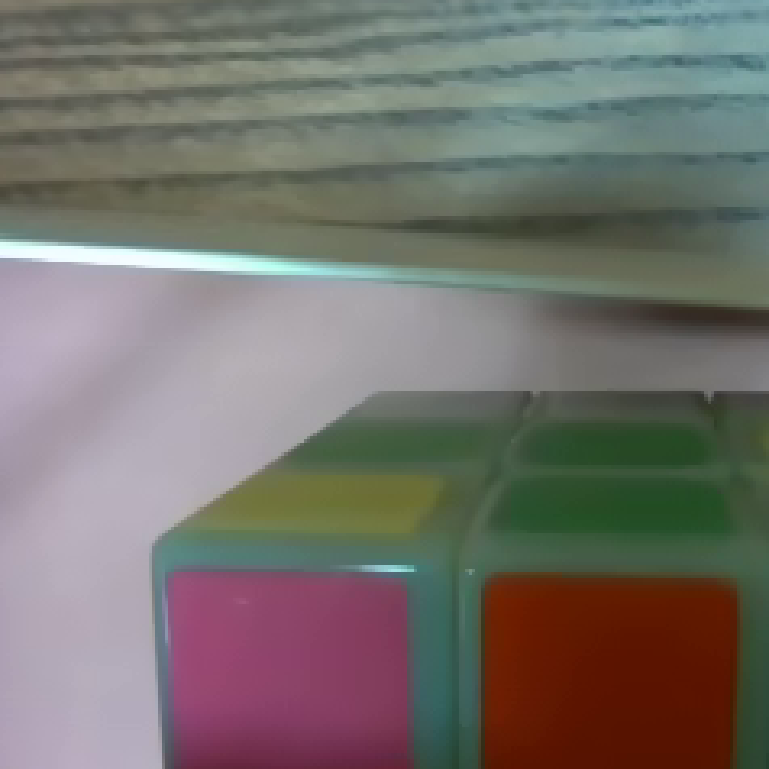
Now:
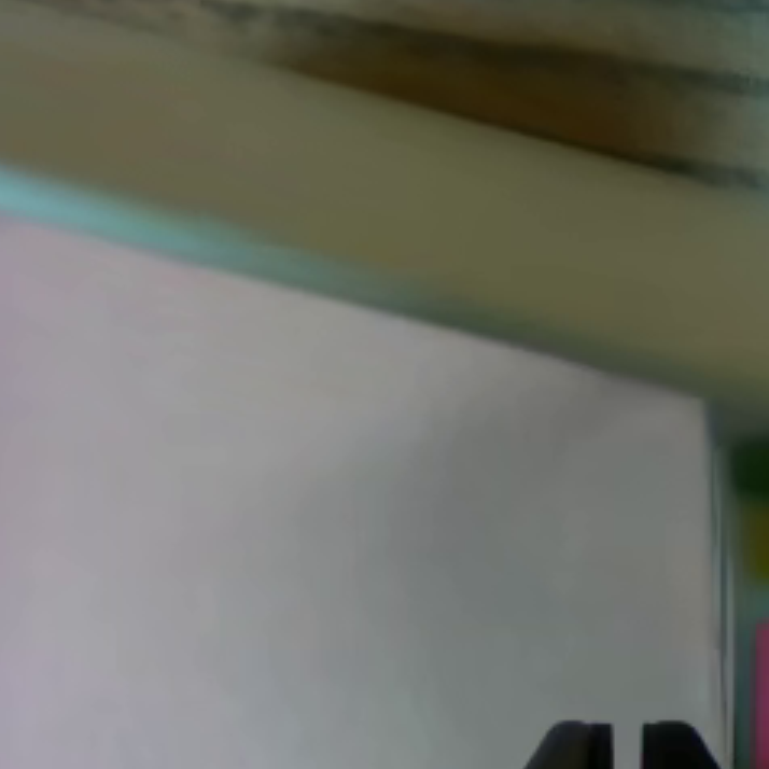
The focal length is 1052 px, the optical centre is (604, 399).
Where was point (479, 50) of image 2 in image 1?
[292, 177]
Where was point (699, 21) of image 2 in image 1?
[425, 130]
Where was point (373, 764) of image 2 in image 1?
hidden
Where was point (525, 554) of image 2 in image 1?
hidden
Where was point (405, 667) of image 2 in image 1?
hidden
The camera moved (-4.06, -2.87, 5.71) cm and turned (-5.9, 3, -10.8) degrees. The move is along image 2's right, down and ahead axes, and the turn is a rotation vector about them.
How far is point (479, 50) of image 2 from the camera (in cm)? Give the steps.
Match in image 1: (292, 177)
Lens distortion: small
Corrected for the turn = (292, 177) rotated by (5.9, -3, 10.8) degrees = (281, -6)
Shift in x = 281 − 479 = -198 px
Pixels from centre = 281 − 604 = -323 px
Depth = (focal length × move right − pixels from centre × move ahead) ÷ shift = (1052 × (-4.06) − (-323) × 5.71) ÷ (-198) = (-4271.12 − (-1844.33)) ÷ (-198) = -2426.79 ÷ (-198) = 12.3 cm
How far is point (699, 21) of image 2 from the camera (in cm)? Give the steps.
Match in image 1: (425, 130)
Lens distortion: small
Corrected for the turn = (425, 130) rotated by (5.9, -3, 10.8) degrees = (428, -27)
Shift in x = 428 − 699 = -271 px
Pixels from centre = 428 − 604 = -176 px
Depth = (focal length × move right − pixels from centre × move ahead) ÷ shift = (1052 × (-4.06) − (-176) × 5.71) ÷ (-271) = (-4271.12 − (-1004.96)) ÷ (-271) = -3266.16 ÷ (-271) = 12.1 cm
